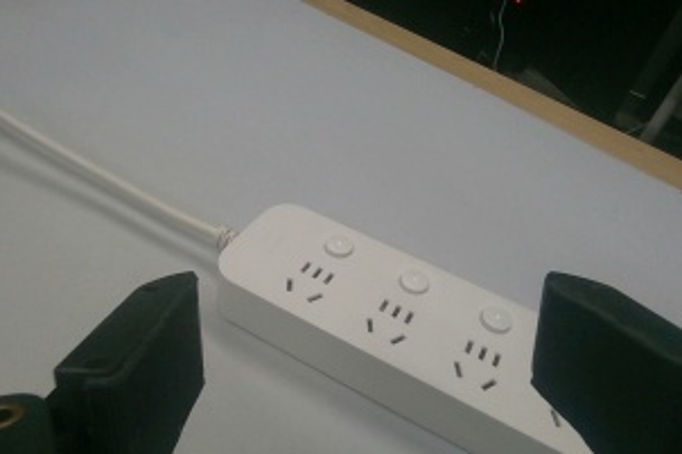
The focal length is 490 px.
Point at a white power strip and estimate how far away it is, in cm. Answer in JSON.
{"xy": [407, 333], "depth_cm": 21.5}
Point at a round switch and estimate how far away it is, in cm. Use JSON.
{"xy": [495, 317], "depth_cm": 22.4}
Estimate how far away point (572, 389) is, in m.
0.088
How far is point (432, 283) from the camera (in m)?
0.237
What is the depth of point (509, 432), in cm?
19.2
